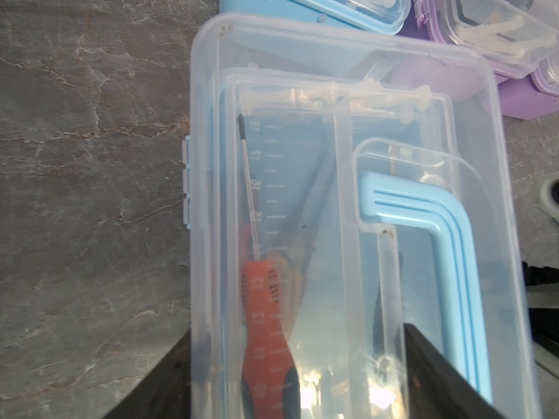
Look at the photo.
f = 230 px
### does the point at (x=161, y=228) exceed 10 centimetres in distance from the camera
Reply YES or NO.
YES

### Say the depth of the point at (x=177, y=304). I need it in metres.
0.182

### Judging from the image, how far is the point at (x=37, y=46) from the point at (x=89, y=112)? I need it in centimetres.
5.1

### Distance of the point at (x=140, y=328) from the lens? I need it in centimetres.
17.4

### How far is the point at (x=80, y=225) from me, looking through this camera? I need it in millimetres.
171

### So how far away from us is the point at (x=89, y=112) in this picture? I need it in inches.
7.0

